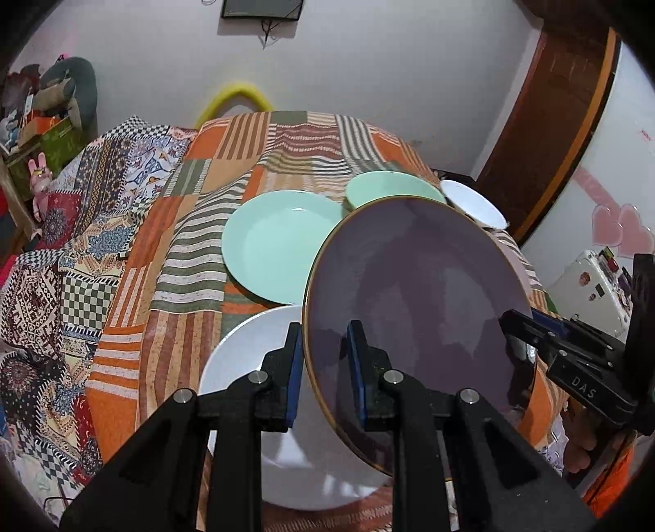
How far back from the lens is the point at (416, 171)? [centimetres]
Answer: 63.3 cm.
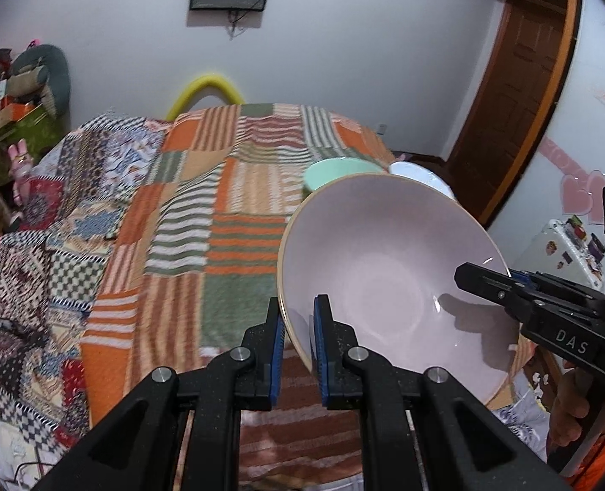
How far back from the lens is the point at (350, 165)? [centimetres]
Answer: 45.7 cm.
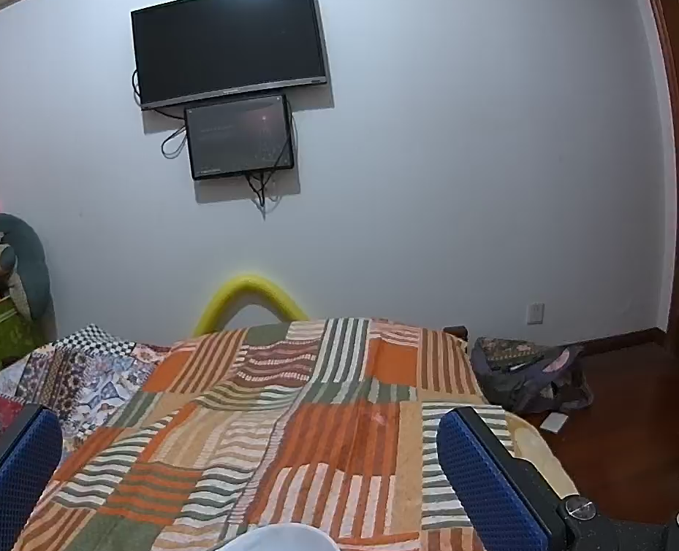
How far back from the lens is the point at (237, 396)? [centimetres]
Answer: 79.9 cm.
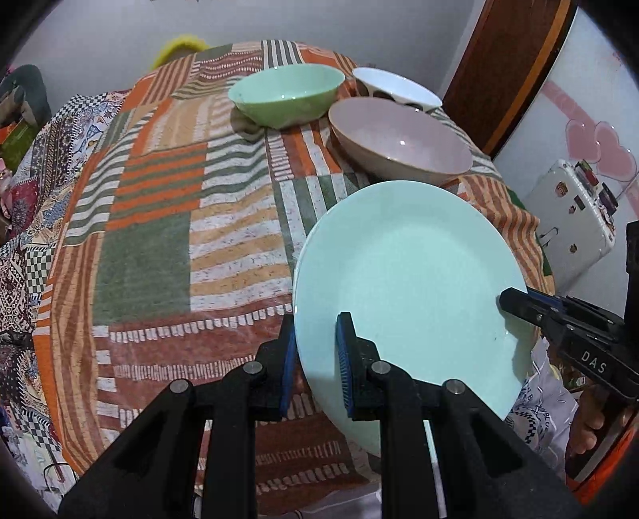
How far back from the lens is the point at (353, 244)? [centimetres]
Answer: 13.8 cm.
